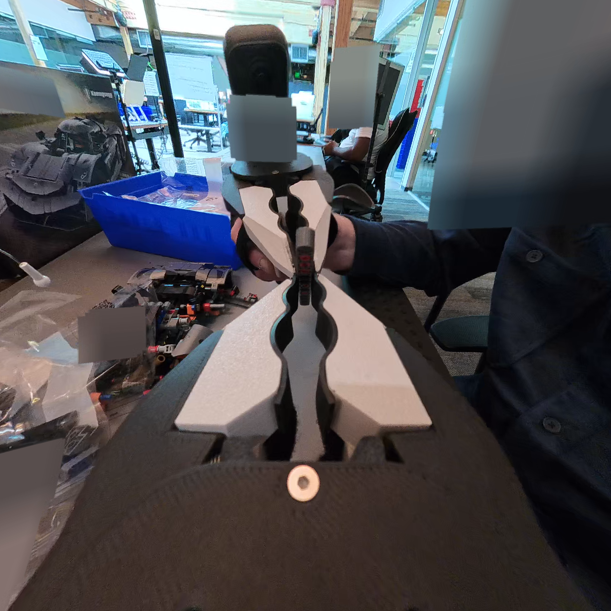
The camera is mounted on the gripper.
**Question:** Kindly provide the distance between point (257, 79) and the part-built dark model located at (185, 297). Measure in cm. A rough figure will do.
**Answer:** 24 centimetres

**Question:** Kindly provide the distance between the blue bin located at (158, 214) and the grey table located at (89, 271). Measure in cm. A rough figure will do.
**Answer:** 15 centimetres

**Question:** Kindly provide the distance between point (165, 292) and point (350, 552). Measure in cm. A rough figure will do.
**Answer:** 35 centimetres

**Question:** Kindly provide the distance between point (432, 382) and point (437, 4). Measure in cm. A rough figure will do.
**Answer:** 566 centimetres

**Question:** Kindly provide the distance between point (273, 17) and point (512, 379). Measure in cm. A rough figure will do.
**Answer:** 709 centimetres

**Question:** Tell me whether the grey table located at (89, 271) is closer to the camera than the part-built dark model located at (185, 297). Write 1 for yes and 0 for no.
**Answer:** 0

